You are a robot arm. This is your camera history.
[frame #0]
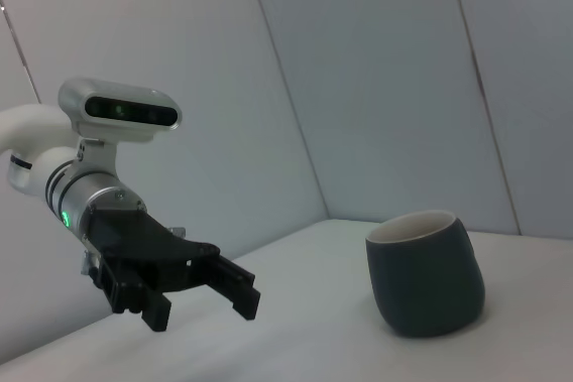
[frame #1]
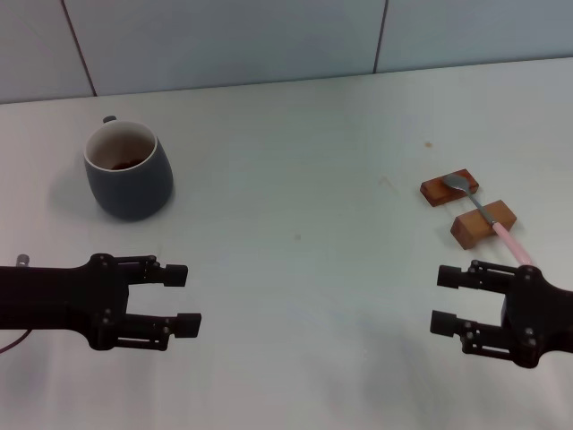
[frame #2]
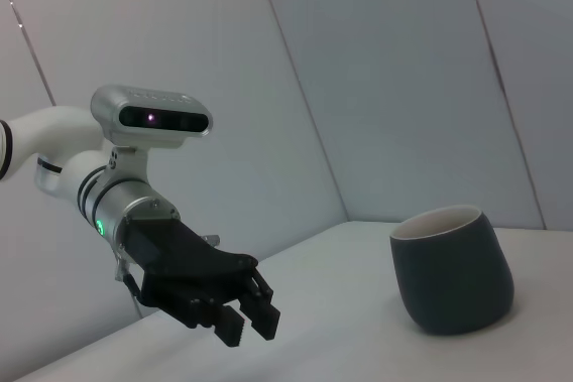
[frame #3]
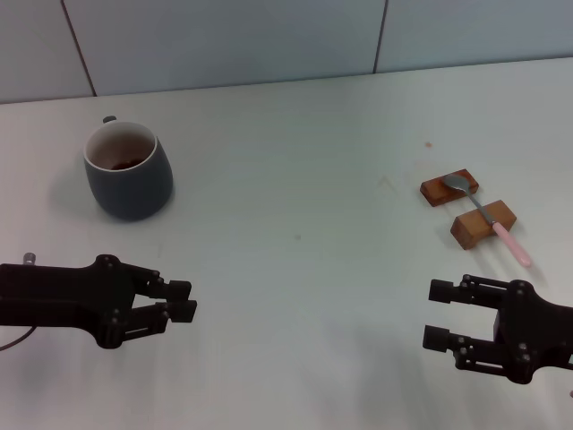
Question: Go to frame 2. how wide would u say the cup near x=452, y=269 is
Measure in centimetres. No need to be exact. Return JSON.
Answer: {"estimate_cm": 9}

